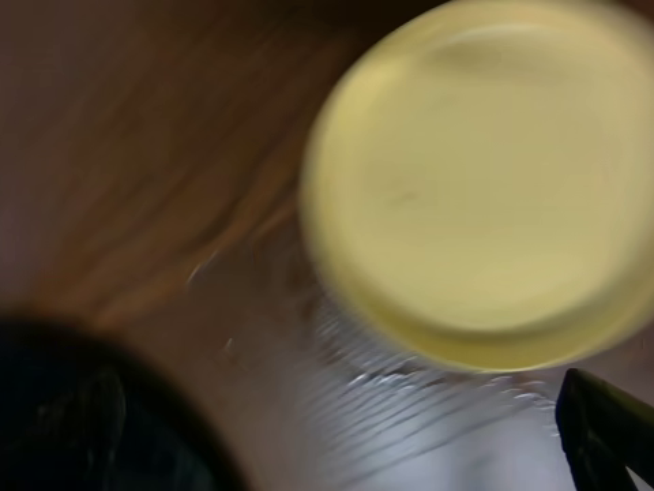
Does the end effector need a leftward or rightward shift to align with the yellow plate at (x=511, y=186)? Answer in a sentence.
In this image, the yellow plate sits on the gripper's right.
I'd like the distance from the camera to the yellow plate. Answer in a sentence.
The z-distance from the camera to the yellow plate is 0.231 m.
